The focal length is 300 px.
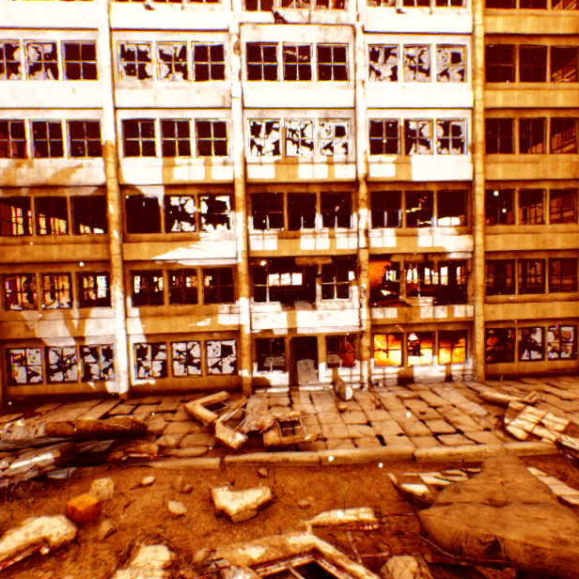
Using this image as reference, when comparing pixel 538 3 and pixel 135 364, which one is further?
pixel 538 3

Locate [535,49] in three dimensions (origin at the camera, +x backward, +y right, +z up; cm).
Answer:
(-1280, 1053, 1028)

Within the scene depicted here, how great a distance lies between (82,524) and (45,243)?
10932mm

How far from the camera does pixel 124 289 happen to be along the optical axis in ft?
40.2

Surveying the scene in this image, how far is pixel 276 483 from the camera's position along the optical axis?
684 centimetres

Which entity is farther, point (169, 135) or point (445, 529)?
point (169, 135)

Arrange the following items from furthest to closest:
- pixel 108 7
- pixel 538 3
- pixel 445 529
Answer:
pixel 538 3
pixel 108 7
pixel 445 529

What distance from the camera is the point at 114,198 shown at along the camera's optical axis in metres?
12.0

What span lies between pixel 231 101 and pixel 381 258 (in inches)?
580

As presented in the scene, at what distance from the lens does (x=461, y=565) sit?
14.9ft

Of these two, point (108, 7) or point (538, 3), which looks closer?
point (108, 7)

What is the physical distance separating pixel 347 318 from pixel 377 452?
5.79m

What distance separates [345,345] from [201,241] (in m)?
9.87

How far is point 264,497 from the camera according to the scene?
19.2ft

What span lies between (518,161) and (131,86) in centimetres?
1639

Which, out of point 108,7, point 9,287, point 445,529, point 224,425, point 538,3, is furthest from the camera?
point 9,287

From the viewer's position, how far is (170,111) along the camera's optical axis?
1217cm

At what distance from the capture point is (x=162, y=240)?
1235cm

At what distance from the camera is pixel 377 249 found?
41.4ft

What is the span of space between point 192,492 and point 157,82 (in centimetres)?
1419

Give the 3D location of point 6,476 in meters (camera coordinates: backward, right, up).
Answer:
(-6.61, -6.18, -4.07)

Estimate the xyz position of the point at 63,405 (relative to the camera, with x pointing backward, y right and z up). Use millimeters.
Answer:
(-12142, -9054, -4656)

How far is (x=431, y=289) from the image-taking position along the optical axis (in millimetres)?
25765
